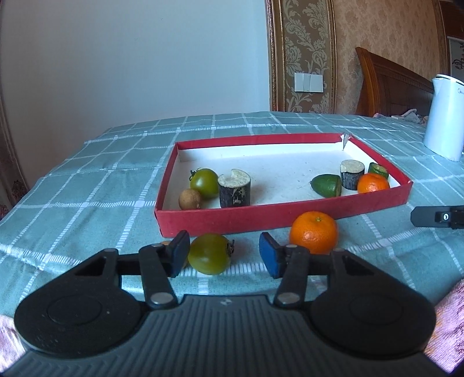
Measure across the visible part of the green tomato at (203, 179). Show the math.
Physical span ≈ 3.5 cm
Endpoints: (203, 167), (204, 199)
Span in pixels = √((204 - 203)² + (199 - 167)²) = 32 px
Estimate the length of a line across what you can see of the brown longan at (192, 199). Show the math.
Physical span ≈ 2.5 cm
Endpoints: (178, 199), (202, 199)
Span in pixels = 202 - 178 = 24 px
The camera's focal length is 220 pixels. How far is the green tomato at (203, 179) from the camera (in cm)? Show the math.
Distance from the camera = focal length · physical span / span in pixels = 220 · 3.5 / 32 = 24.1 cm
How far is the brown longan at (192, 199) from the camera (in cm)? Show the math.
Distance from the camera = focal length · physical span / span in pixels = 220 · 2.5 / 24 = 22.9 cm
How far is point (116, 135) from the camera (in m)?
0.530
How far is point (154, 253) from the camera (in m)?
0.092
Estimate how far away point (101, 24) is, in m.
0.572
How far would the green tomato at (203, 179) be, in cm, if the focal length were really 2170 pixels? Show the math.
Distance from the camera = focal length · physical span / span in pixels = 2170 · 3.5 / 32 = 237.3 cm
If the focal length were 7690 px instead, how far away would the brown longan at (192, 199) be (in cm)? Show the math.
Distance from the camera = focal length · physical span / span in pixels = 7690 · 2.5 / 24 = 801.0 cm
